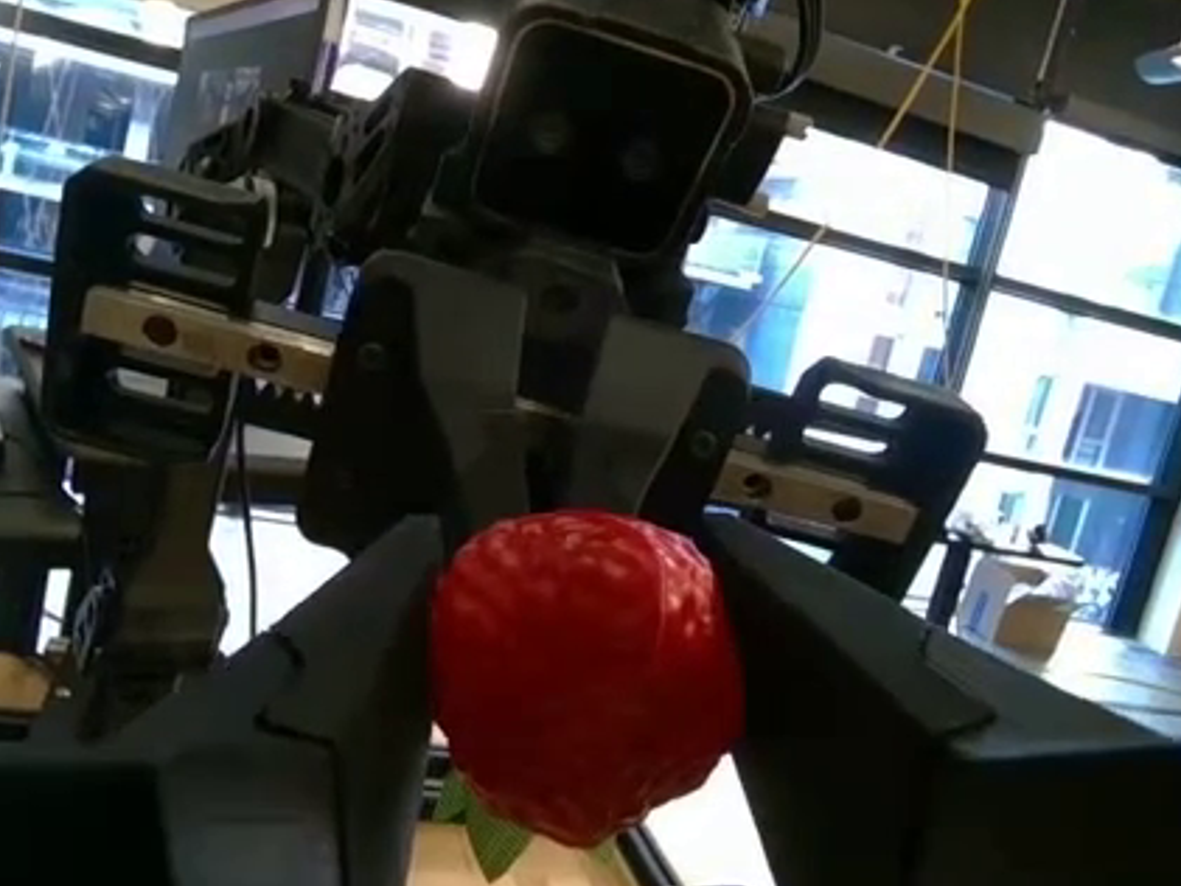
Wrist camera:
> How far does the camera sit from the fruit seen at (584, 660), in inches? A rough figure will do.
Close to 3 inches.
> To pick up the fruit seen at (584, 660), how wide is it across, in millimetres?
The fruit seen at (584, 660): about 29 millimetres.
